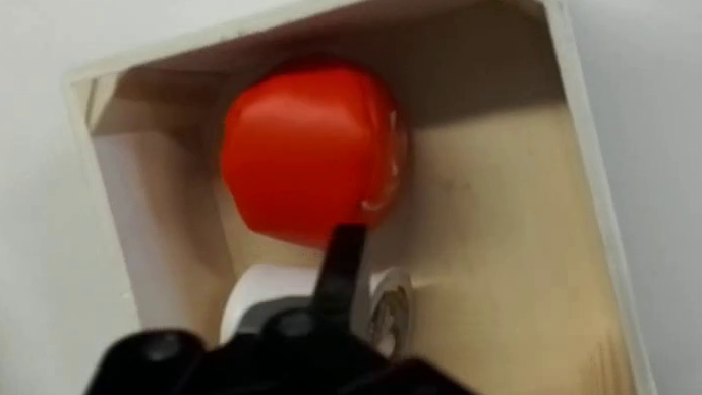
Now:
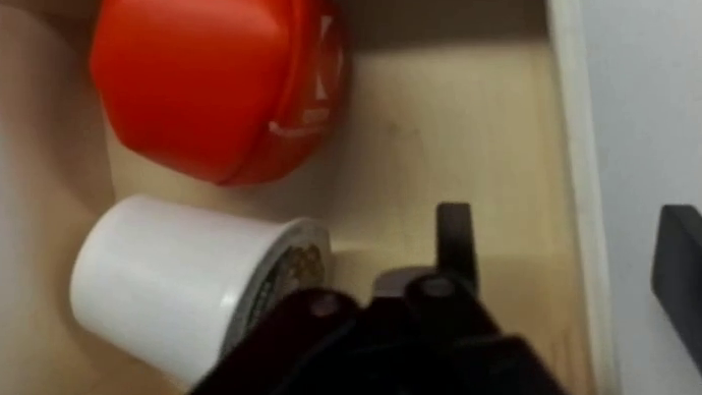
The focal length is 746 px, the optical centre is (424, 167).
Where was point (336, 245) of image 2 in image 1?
[416, 283]
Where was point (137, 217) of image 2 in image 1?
[263, 281]
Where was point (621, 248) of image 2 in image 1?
[645, 261]
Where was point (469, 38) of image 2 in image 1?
[503, 107]
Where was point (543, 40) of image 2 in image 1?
[562, 102]
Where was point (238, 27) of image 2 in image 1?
[332, 135]
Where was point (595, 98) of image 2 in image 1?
[610, 143]
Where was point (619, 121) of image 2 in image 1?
[631, 160]
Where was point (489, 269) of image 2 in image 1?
[541, 289]
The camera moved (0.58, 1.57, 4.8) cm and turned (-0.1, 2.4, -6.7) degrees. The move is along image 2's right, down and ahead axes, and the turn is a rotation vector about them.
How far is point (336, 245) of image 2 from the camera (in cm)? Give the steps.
Match in image 1: (416, 283)
Lens distortion: small
With the camera's turn undone = (416, 283) rotated by (0.1, -2.4, 6.7) degrees = (371, 278)
Shift in x = 371 - 336 = 35 px
Pixels from centre = 371 - 424 = -53 px
Depth = (focal length * move right - pixels from centre * move ahead) / shift = (746 * 0.58 - (-53) * 4.8) / 35 = (432.68 - (-254.4)) / 35 = 687.08 / 35 = 19.6 cm
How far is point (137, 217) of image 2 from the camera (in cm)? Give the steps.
Match in image 1: (263, 281)
Lens distortion: small
With the camera's turn undone = (263, 281) rotated by (0.1, -2.4, 6.7) degrees = (218, 259)
Shift in x = 218 - 137 = 81 px
Pixels from centre = 218 - 424 = -206 px
Depth = (focal length * move right - pixels from centre * move ahead) / shift = (746 * 0.58 - (-206) * 4.8) / 81 = (432.68 - (-988.8)) / 81 = 1421.48 / 81 = 17.5 cm
